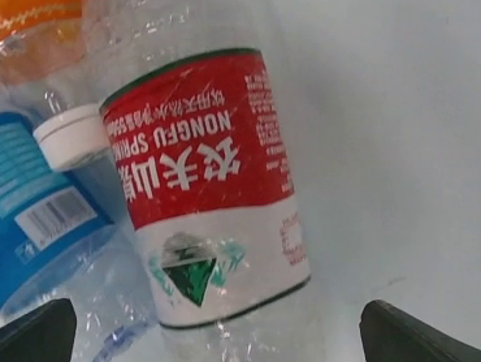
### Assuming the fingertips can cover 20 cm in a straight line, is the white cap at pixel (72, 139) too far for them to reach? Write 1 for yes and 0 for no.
0

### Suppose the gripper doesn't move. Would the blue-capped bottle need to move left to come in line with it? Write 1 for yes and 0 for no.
0

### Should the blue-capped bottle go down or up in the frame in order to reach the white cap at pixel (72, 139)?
up

